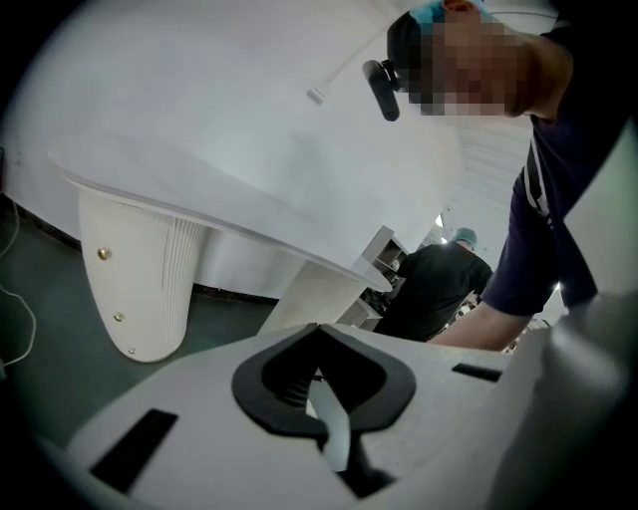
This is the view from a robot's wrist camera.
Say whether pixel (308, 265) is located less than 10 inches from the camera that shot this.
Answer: No.
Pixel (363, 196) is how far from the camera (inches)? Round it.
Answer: 38 inches or so.
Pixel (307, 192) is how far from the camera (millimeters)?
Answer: Roughly 786 millimeters.
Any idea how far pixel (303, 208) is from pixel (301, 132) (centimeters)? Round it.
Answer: Just about 39 centimeters.
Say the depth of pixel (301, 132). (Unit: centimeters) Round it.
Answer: Pixel (301, 132) sits about 60 centimeters away.
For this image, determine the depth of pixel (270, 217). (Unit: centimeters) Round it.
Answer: Estimated at 38 centimeters.
